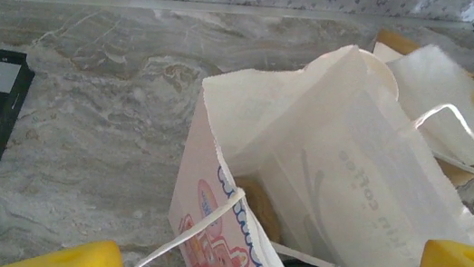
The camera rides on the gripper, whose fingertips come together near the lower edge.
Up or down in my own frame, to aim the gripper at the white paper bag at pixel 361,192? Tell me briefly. Move down.
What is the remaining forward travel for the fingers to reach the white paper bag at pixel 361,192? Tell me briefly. 7 in forward.
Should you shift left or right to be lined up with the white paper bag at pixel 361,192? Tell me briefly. My answer: right.
